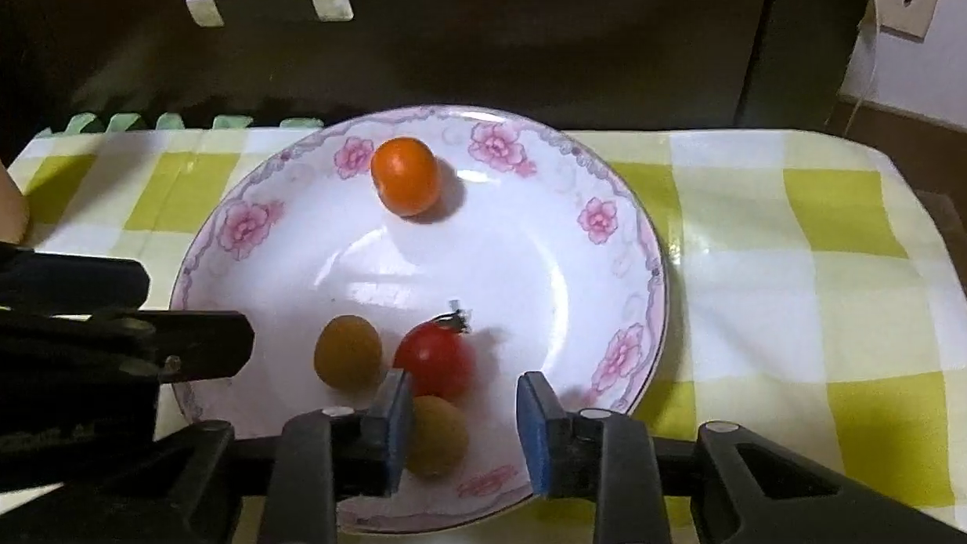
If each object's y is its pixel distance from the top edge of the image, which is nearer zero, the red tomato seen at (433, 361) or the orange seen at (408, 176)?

the orange

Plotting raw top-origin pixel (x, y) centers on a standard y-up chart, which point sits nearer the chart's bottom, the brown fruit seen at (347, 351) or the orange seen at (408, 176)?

the orange

